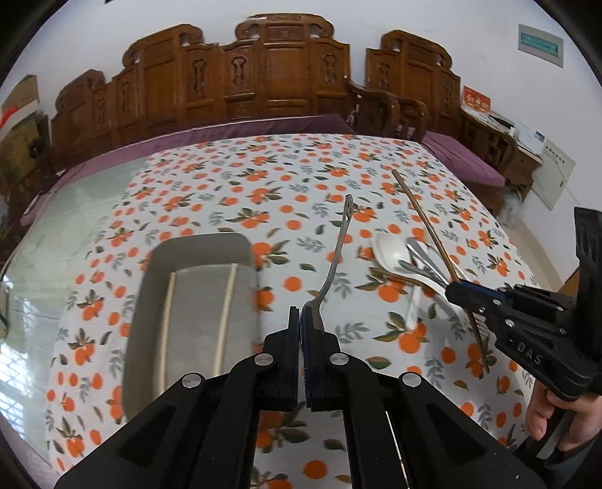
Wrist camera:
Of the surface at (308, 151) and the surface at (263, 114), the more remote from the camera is the surface at (263, 114).
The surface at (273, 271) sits 28.3 centimeters from the camera.
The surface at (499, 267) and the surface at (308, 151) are 48.3 centimeters apart.
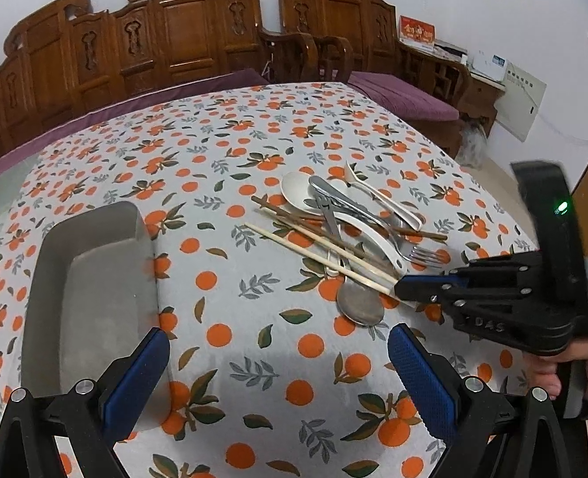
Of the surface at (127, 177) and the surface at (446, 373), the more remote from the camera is the surface at (127, 177).
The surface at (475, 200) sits 36.6 centimeters from the camera.
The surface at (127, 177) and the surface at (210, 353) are 30.4 centimeters apart.
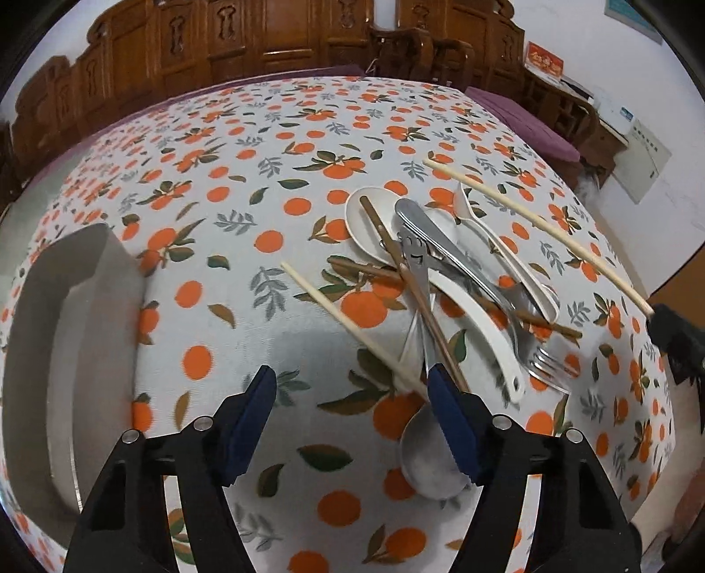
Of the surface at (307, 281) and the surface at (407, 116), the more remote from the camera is the surface at (407, 116).
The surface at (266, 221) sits 19.3 centimeters from the camera.
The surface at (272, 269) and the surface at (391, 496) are 15.3 centimeters apart.
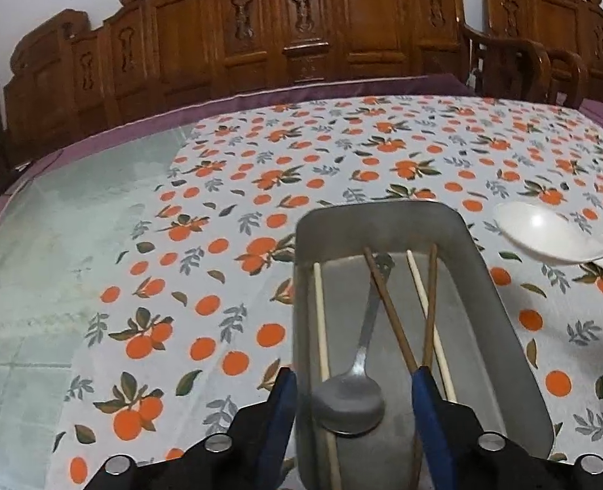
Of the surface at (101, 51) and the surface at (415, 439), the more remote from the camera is the surface at (101, 51).
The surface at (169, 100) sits 122.6 centimeters from the camera.
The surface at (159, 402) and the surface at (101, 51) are 151.8 centimeters apart.
